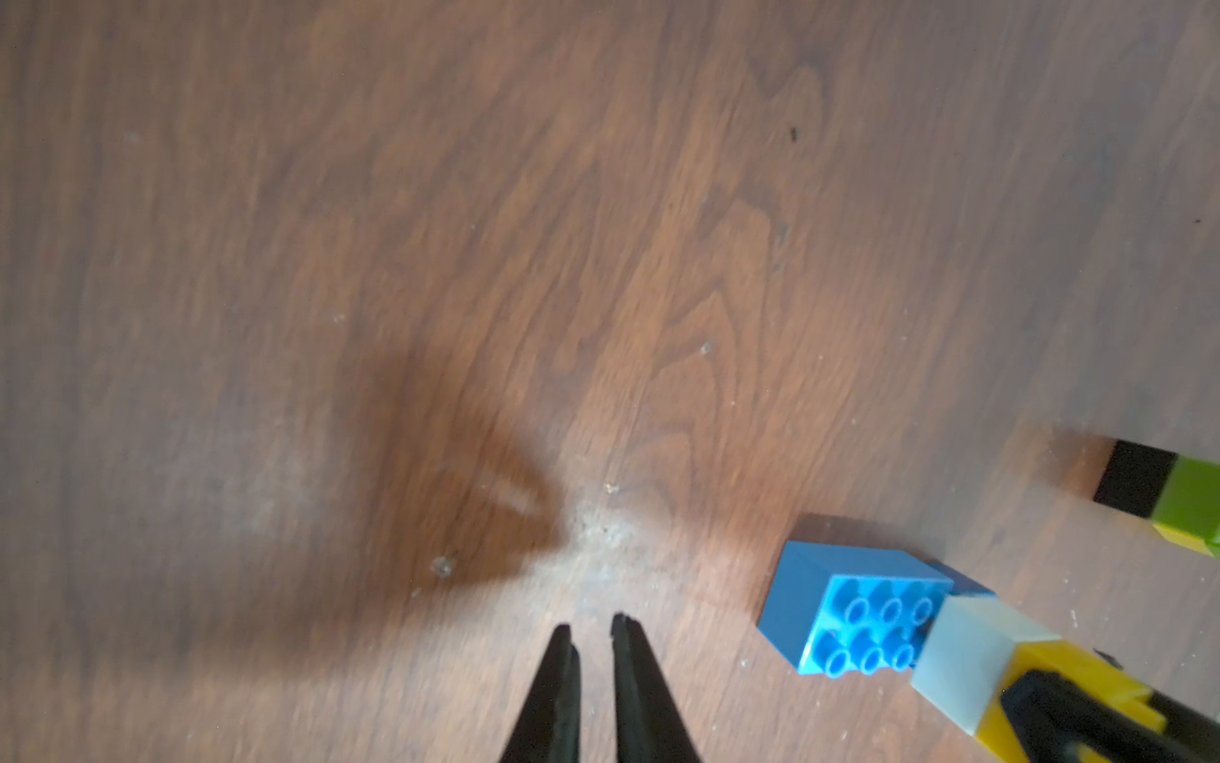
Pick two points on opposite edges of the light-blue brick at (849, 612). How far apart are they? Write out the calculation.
Physical span ≈ 5.7 cm
Edges: (765, 605), (933, 620)
Span in pixels = √((933 - 765)² + (620 - 605)²) = 169 px
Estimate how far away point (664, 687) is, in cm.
7.4
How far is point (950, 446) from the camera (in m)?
0.160
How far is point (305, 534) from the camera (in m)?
0.087
